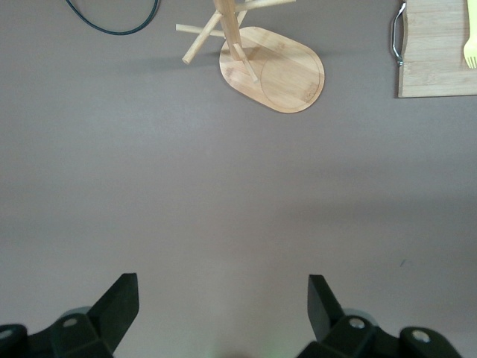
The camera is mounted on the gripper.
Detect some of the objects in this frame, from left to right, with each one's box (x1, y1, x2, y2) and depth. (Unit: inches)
wooden mug tree: [176, 0, 324, 113], 22.8 in
wooden cutting board: [398, 0, 477, 98], 21.6 in

